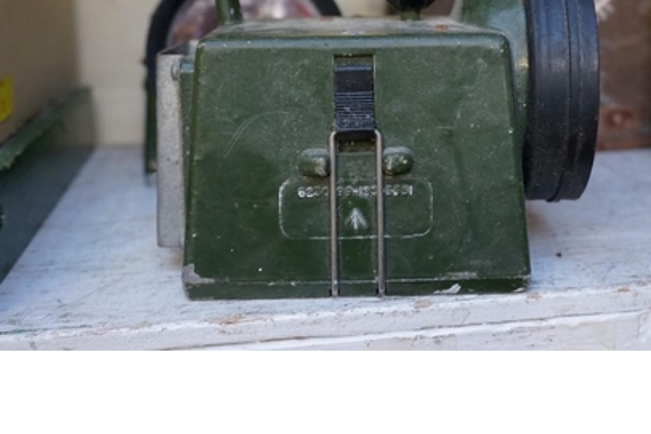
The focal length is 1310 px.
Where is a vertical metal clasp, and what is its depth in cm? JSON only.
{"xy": [355, 130], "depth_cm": 56.5}
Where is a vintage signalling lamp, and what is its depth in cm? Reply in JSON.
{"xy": [379, 116], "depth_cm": 56.8}
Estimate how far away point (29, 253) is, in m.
0.657
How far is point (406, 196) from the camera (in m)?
0.571
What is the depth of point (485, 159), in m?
0.572
